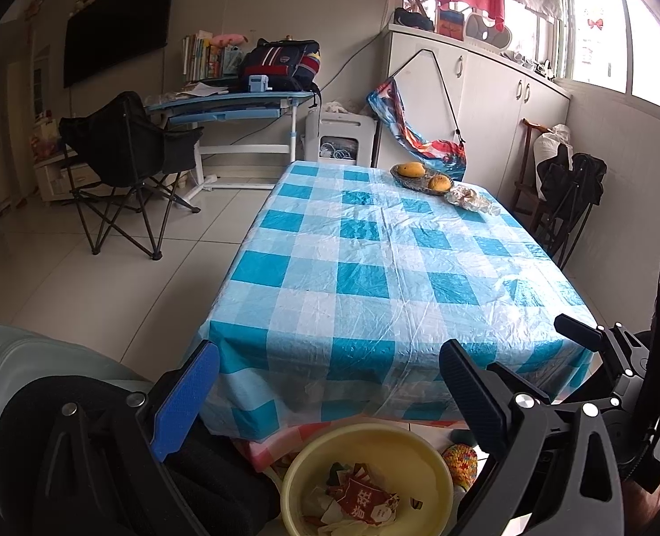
From the camera, how far is pixel (381, 319)? Use a full sentence. Answer: The depth of pixel (381, 319) is 25 cm.
i need the depth for pixel (177, 146)
Use a full sentence. Answer: Measured from the camera, pixel (177, 146) is 88 cm away.
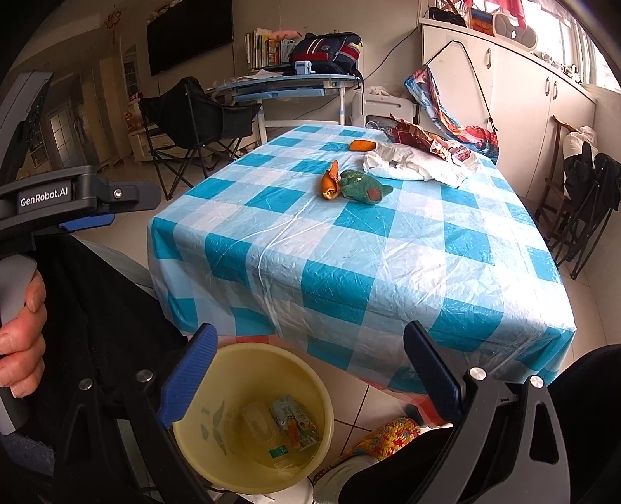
From the camera, how far is pixel (196, 101)? Use a full sentence. Answer: The depth of pixel (196, 101) is 77 cm.
i need the depth for pixel (223, 235)
Use a full sentence. Answer: Measured from the camera, pixel (223, 235) is 22 cm away.
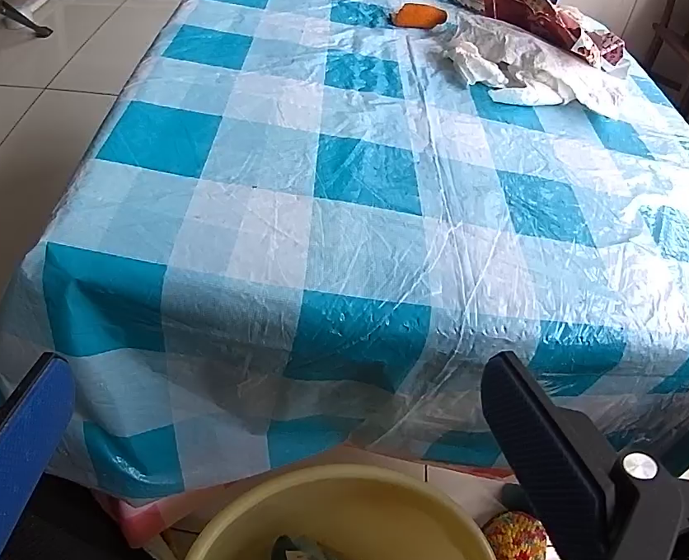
From the camera, how far is pixel (369, 494)? Use a full sentence. Answer: The depth of pixel (369, 494) is 36 cm.
i need the depth for pixel (390, 388)
Use a full sentence. Answer: Measured from the camera, pixel (390, 388) is 23 cm away.
